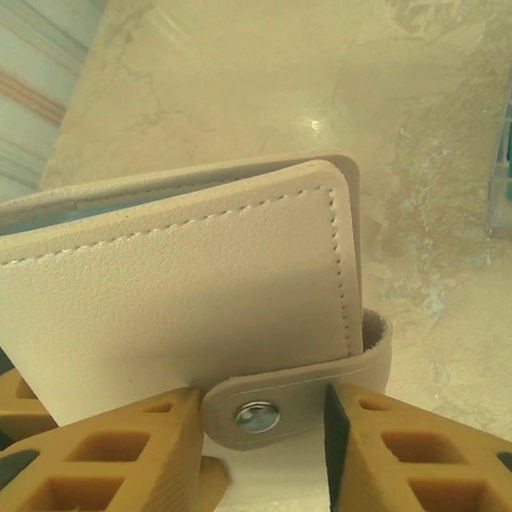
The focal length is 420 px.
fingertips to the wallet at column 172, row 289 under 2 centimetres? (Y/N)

N.

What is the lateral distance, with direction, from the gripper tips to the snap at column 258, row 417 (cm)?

Probably 0.2 centimetres to the left.

